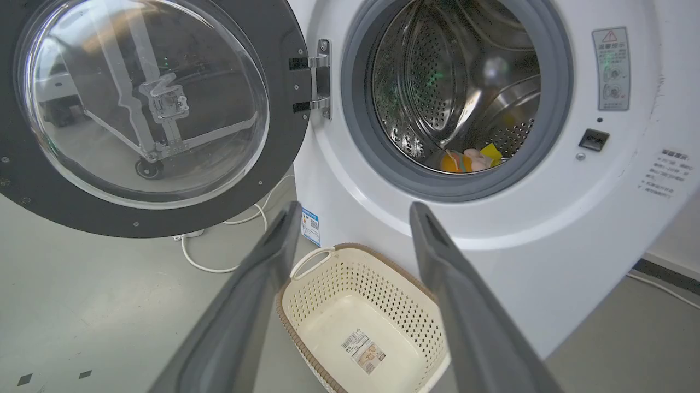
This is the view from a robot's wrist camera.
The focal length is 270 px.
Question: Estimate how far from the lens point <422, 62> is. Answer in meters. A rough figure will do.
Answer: About 0.75 m

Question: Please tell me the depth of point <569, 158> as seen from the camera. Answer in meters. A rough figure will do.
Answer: About 0.31 m

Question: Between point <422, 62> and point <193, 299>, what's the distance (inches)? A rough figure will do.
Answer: About 34 in

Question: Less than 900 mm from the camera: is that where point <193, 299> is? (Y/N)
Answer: Y

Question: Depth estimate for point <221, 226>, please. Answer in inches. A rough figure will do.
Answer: About 35 in

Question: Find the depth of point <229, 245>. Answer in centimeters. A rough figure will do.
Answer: About 81 cm

